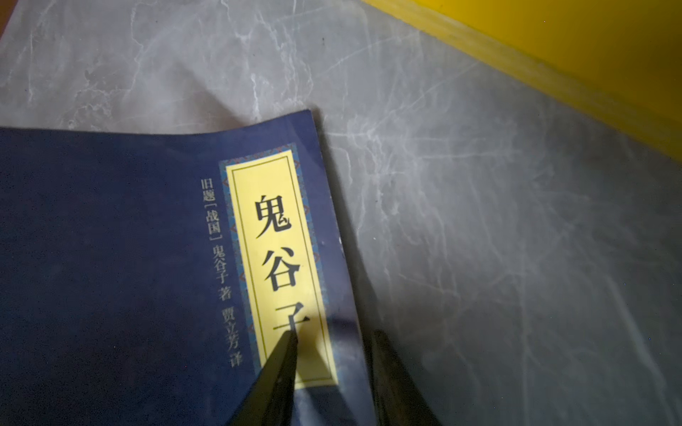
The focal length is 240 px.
Edge to edge, how wide is the yellow title label? Report lengths in centimeters. Somewhere near 3.0cm.
distance from the navy floor book at (173, 252) to the yellow title label at (280, 271)? Report lengths in centimeters. roughly 4.3cm
